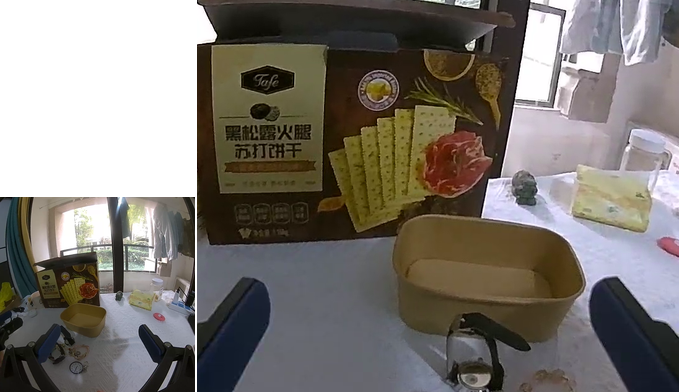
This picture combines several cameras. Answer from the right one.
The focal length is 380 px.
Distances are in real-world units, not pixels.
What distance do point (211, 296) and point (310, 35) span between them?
0.27 m

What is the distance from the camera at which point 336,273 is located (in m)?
0.37

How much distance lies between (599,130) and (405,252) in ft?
7.58

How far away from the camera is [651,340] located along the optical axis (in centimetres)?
7.5

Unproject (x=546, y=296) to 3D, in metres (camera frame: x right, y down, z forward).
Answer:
(0.109, 0.102, 0.363)

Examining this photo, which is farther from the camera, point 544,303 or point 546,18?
point 546,18

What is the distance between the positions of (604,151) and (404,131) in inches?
93.17

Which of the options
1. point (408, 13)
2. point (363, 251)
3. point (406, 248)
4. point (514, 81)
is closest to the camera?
point (408, 13)

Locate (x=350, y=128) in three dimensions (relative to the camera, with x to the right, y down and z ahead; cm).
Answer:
(-8.5, -6.5, 35.9)

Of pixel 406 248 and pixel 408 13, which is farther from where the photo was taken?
pixel 406 248

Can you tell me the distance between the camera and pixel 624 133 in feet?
7.77

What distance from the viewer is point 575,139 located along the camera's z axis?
2.34 meters

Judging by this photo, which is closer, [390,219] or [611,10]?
[390,219]

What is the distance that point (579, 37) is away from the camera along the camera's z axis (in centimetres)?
153.3

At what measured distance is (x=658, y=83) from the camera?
2173 millimetres

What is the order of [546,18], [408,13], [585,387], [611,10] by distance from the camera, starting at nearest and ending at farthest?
1. [585,387]
2. [408,13]
3. [611,10]
4. [546,18]

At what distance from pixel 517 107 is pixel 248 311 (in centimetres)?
224.2

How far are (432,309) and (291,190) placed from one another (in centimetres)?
18.7

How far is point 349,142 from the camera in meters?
0.36

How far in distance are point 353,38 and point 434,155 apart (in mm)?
153

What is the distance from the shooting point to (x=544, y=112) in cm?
221.5

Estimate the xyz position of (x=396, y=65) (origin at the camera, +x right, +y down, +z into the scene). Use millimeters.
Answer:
(-39, -122, 344)

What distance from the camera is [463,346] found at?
282 mm
